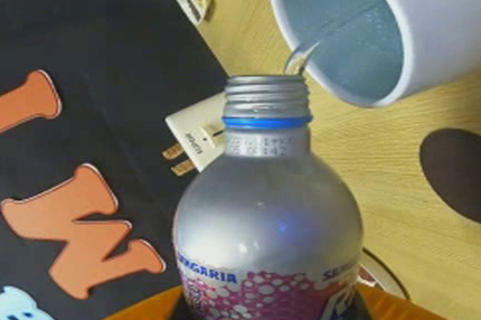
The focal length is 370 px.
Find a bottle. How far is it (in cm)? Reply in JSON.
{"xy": [266, 213], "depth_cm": 9.7}
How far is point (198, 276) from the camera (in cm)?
10.5
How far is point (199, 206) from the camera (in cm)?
10.4
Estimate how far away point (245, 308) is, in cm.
10.1
